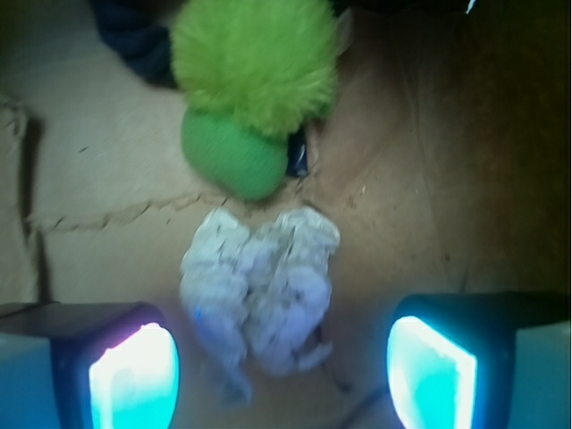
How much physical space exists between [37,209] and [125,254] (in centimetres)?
3.7

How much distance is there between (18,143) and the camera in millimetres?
103

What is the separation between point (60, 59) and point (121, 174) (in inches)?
2.21

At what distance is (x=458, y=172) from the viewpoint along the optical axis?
0.118 m

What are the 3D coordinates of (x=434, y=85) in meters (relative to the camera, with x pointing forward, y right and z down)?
(0.116, 0.067, -0.055)

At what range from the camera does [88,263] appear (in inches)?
4.14

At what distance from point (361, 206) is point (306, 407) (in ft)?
0.273

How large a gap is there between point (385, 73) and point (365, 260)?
3.05 inches

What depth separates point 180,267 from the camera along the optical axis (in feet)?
0.359

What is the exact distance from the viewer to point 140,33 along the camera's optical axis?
0.321 feet

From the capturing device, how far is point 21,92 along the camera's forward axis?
0.107 meters

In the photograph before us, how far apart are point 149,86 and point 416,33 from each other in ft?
0.364

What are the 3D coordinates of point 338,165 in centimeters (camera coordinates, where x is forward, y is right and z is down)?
(11.8, 2.7, -2.1)

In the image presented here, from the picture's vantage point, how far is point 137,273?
10.8 cm

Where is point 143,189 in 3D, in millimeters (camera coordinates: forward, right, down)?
(112, -49, -11)

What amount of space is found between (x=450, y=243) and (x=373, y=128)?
0.059 meters

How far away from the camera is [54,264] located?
103mm

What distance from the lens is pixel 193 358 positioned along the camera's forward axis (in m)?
0.106
